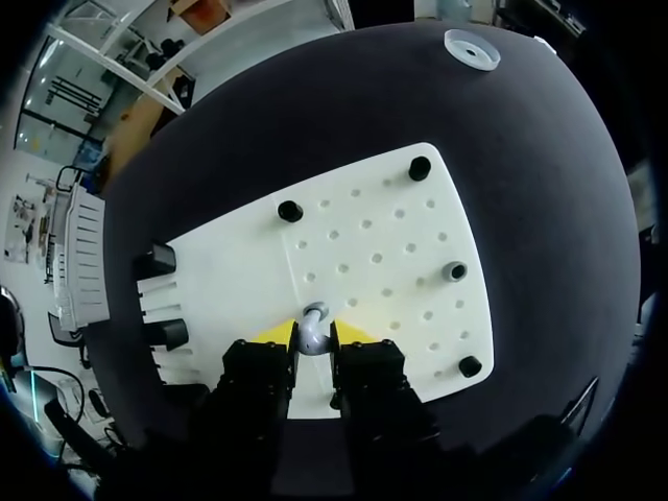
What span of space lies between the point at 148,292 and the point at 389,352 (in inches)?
8.83

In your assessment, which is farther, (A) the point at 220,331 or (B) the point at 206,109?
(B) the point at 206,109

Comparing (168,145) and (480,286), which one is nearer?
(480,286)

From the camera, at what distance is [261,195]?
0.15m

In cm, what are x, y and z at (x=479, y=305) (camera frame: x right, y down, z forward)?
(9.5, 3.7, 10.3)

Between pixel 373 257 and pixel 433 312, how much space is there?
49 millimetres

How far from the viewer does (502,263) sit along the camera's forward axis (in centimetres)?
10.5

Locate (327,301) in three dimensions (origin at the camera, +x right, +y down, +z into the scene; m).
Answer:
(0.004, 0.034, 0.126)

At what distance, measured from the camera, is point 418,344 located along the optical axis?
11.0cm

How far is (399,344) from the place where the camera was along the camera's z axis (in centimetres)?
11.3

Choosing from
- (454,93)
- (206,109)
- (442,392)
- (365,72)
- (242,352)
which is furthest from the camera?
(206,109)

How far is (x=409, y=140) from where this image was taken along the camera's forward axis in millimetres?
130

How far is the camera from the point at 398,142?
13.1 centimetres

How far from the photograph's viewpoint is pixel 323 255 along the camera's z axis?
0.13 metres

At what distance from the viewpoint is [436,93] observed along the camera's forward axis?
0.417 ft

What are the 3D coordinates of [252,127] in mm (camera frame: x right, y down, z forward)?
(-59, -99, 164)

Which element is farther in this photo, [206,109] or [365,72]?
[206,109]

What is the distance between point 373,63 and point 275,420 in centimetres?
24.2

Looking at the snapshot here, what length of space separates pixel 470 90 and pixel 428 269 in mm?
159

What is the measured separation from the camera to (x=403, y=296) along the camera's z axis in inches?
4.55

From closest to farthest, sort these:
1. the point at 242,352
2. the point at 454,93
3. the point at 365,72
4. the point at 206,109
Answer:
the point at 242,352
the point at 454,93
the point at 365,72
the point at 206,109

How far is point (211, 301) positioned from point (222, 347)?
0.04 m

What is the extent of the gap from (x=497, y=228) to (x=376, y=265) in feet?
0.28
